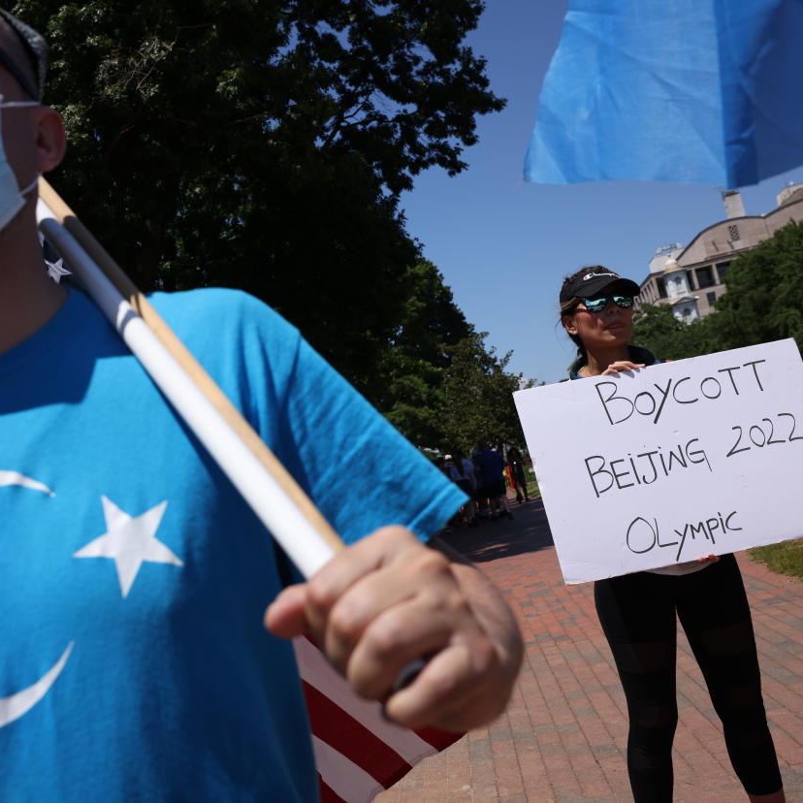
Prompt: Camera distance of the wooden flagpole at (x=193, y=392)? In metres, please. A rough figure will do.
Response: I'd say 0.81 metres.

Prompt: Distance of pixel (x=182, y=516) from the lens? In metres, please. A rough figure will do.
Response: Somewhere near 0.82 metres.

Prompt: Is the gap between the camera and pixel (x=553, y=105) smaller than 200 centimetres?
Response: Yes.

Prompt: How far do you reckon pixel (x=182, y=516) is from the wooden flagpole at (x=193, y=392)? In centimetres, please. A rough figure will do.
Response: About 8 centimetres.

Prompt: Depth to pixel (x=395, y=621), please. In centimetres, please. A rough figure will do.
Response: The depth is 68 centimetres.

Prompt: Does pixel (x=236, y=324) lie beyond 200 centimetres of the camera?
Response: No.

